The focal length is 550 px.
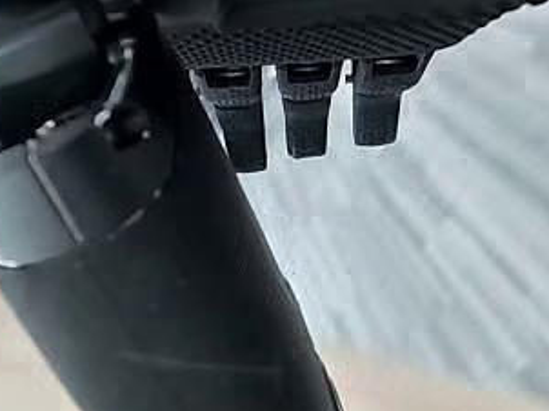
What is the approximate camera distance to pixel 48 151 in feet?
0.158

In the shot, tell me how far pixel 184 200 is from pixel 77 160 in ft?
0.036

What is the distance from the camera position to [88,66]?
5.2 centimetres

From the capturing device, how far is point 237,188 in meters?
0.061

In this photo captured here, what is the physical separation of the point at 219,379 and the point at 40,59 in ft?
0.123

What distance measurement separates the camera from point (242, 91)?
5.54 inches

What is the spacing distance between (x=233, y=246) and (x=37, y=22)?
29 mm

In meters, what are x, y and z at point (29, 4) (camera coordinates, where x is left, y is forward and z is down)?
(0.023, 0.050, -0.019)

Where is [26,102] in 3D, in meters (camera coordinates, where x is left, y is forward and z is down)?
(0.025, 0.053, -0.010)

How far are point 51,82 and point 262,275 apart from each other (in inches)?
1.18

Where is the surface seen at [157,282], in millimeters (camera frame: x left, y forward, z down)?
(12, 53, 8)

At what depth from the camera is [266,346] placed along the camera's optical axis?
61 millimetres

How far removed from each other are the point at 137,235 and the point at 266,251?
1.8cm

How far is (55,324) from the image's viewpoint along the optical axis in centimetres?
5.5

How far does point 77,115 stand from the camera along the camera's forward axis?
5.0cm

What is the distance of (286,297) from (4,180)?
34 mm

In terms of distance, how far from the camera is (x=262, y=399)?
2.46 inches

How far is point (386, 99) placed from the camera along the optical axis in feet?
0.518
